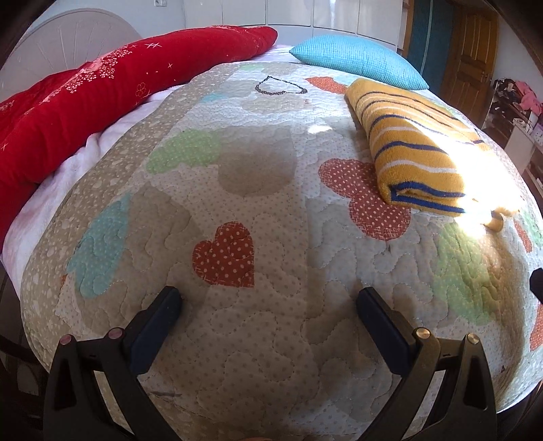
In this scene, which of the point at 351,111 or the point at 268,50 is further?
the point at 268,50

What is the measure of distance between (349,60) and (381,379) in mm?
674

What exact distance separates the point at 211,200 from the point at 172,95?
329 millimetres

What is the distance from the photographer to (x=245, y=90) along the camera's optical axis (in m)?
0.336

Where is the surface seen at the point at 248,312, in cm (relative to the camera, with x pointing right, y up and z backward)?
(-1.1, -4.4, -10.2)

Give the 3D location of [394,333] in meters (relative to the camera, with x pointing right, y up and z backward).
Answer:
(0.052, -0.044, -0.066)

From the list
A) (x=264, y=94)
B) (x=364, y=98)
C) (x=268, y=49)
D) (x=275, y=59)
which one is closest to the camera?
(x=364, y=98)

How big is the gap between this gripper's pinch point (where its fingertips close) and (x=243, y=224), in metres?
0.042

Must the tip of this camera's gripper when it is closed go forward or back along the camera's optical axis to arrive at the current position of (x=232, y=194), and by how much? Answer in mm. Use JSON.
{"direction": "forward", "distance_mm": 29}

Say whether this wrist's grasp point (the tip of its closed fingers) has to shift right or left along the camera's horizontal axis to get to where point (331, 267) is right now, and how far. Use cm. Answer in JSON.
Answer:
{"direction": "right", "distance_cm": 3.7}

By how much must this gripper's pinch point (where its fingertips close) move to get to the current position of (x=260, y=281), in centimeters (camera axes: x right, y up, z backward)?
(-0.5, 0.5, 1.7)

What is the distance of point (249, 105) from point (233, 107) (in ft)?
0.084

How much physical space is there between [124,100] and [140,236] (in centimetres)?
36.8

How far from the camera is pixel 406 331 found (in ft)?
0.213

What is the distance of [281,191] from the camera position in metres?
0.162

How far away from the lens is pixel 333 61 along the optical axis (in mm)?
440

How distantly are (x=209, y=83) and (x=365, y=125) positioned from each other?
0.355 metres

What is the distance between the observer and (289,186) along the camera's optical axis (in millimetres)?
166

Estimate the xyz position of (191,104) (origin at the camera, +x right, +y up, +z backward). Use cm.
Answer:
(-13.0, 20.5, -28.8)

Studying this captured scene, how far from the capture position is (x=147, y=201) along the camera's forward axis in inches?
6.07

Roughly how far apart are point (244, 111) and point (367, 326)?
295 millimetres

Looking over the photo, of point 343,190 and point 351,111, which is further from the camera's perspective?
point 351,111

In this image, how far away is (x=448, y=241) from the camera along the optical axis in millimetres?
127

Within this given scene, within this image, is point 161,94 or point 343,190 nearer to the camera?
point 343,190

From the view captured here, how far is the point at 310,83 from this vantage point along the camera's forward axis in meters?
0.376

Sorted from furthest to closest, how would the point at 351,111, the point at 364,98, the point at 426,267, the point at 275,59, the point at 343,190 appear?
the point at 275,59
the point at 351,111
the point at 364,98
the point at 343,190
the point at 426,267

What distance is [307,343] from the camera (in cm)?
9.2
